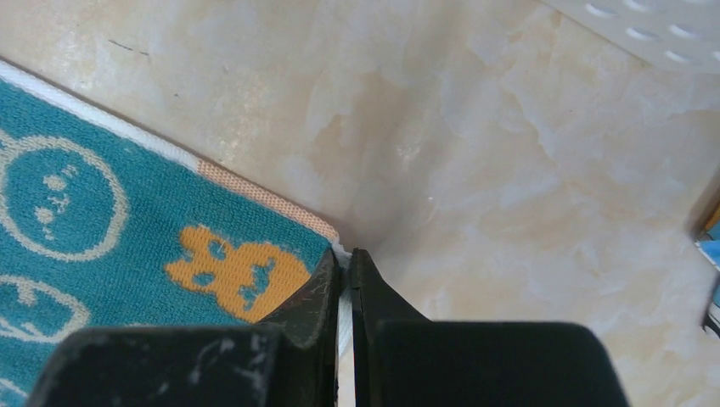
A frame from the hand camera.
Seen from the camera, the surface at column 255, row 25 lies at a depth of 4.7 in.
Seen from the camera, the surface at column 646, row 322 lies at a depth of 6.7 in.
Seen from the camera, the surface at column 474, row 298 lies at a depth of 6.3 in.
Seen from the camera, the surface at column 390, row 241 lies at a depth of 5.9 in.
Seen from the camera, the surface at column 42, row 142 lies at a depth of 5.1 in.
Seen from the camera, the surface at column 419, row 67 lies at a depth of 5.0 in.
